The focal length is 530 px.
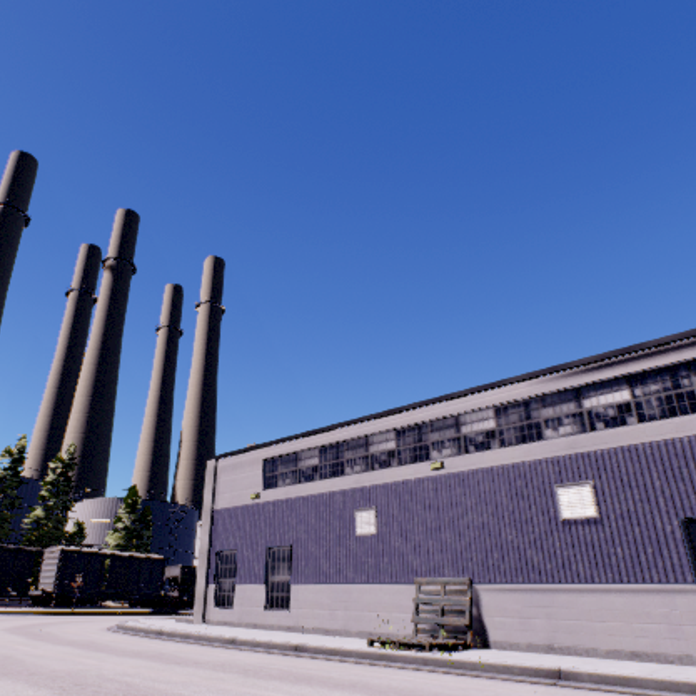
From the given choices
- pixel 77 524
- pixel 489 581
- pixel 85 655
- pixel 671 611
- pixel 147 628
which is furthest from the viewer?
pixel 77 524

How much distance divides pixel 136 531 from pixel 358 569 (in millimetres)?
53217

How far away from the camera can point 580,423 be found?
16.5 metres

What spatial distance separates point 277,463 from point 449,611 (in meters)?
10.2

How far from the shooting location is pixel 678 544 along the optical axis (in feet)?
45.6

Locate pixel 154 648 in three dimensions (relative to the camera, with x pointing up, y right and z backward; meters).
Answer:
(-8.68, -5.57, -14.26)

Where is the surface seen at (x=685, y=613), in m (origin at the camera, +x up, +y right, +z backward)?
(-6.32, 7.77, -13.33)

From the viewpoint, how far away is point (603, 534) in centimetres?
1494

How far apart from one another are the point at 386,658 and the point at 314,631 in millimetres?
7625

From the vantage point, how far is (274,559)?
2212 centimetres

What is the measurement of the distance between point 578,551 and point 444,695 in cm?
790

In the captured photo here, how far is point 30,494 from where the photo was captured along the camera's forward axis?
55.4 meters

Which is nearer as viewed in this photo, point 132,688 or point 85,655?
point 132,688

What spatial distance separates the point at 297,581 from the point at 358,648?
25.3ft

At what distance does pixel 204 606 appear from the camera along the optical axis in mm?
23494

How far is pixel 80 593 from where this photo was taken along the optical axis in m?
43.4

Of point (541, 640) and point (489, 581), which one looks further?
point (489, 581)

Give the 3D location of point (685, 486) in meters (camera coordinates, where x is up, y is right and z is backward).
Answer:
(-3.54, 8.20, -14.26)

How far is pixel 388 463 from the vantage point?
2019 centimetres

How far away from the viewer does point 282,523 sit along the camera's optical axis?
2232 centimetres

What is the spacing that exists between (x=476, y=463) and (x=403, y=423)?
3305 mm

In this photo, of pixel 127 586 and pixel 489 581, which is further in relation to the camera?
pixel 127 586

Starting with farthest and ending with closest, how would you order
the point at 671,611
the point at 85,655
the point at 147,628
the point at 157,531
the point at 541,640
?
1. the point at 157,531
2. the point at 147,628
3. the point at 541,640
4. the point at 671,611
5. the point at 85,655
